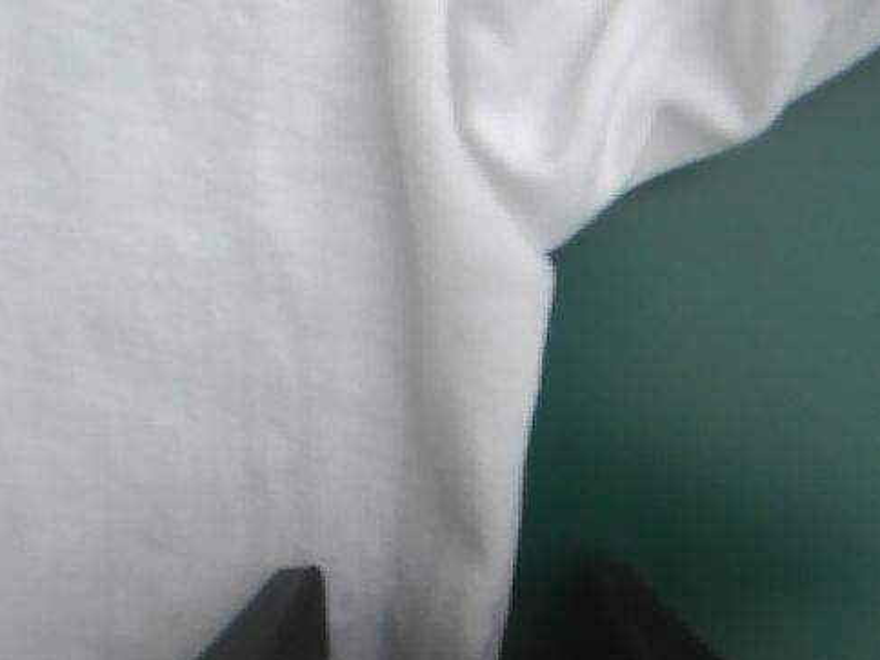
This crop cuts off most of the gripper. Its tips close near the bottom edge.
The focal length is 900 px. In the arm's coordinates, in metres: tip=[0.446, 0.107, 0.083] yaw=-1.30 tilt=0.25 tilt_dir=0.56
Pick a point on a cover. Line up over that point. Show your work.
Cover: pixel (462, 391)
Going straight down, the gripper lands at: (443, 629)
Error right in the image ≈ 0.002 m
Error up in the image ≈ 0.034 m
Image right, in the arm's axes = (cos(yaw), sin(yaw)) = (cos(-1.30), sin(-1.30)) = (0.267, -0.964)
Image up, in the arm's axes = (-sin(yaw), cos(yaw)) = (0.964, 0.267)
Move = error right × image right + error up × image up = 0.002 × (0.267, -0.964) + 0.034 × (0.964, 0.267) = (0.033, 0.007) m
Target = tip + move = (0.446, 0.107) + (0.033, 0.007) = (0.479, 0.114) m
Length of the move = √(0.033² + 0.007²) = 0.034 m
Lined up to begin with (within 0.02 m)? 0.034 ≥ 0.02, so no
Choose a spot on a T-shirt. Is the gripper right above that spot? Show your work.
T-shirt: pixel (126, 326)
Going straight down, the gripper lands at: (443, 629)
Error right in the image ≈ -0.042 m
Error up in the image ≈ 0.041 m
Image right, in the arm's axes = (cos(yaw), sin(yaw)) = (cos(-1.30), sin(-1.30)) = (0.267, -0.964)
Image up, in the arm's axes = (-sin(yaw), cos(yaw)) = (0.964, 0.267)
Move = error right × image right + error up × image up = -0.042 × (0.267, -0.964) + 0.041 × (0.964, 0.267) = (0.028, 0.051) m
Target = tip + move = (0.446, 0.107) + (0.028, 0.051) = (0.474, 0.158) m
Length of the move = √(0.028² + 0.051²) = 0.058 m
Lined up (within 0.02 m)? 0.058 ≥ 0.02, so no
